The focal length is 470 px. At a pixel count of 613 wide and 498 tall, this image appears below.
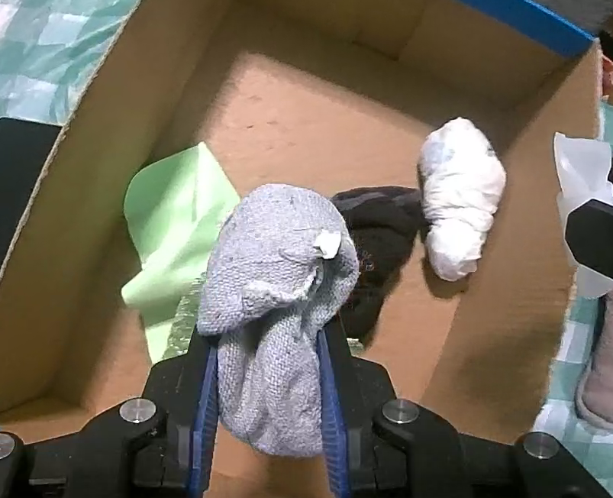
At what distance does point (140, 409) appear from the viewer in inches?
3.15

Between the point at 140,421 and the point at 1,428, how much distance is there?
0.513ft

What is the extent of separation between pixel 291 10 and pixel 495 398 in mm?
264

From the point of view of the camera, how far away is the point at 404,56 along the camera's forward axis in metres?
0.292

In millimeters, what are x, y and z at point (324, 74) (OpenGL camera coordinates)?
(14, 117, -300)

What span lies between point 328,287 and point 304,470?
206 millimetres

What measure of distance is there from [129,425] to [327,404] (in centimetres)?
3.9

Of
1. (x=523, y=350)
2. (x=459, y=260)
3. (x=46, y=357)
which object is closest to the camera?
(x=523, y=350)

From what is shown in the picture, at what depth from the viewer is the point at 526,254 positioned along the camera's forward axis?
0.757 feet

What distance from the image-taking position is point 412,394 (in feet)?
0.932

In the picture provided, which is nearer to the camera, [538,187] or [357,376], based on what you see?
[357,376]

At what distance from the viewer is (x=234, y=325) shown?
0.313 feet

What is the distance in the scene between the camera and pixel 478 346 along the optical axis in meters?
0.246

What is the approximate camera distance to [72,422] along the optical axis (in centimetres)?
22.6

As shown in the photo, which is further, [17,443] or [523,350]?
[523,350]

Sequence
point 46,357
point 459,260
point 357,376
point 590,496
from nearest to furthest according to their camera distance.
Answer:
1. point 590,496
2. point 357,376
3. point 46,357
4. point 459,260

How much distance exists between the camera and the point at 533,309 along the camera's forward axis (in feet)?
0.678

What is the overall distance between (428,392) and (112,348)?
0.645 ft

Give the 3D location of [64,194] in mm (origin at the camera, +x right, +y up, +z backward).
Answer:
(-107, 23, -188)

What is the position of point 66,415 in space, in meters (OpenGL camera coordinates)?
(-0.134, -0.099, -0.232)

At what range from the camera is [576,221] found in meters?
0.118

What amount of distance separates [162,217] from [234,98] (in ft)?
0.298
